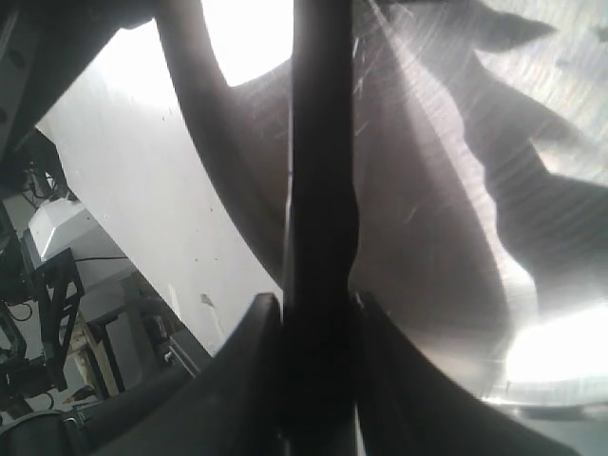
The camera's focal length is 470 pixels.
| the knife at <321, 170> depth value | 4 inches |
| the spot at pixel <335, 108> camera depth | 4 inches |
| estimated depth of the spot at pixel <322, 213> | 4 inches |
| the spot at pixel <541, 305>-the spot at pixel <422, 294> closer to camera | The spot at pixel <541, 305> |
| distance camera to the spot at pixel <101, 344> | 117 inches |
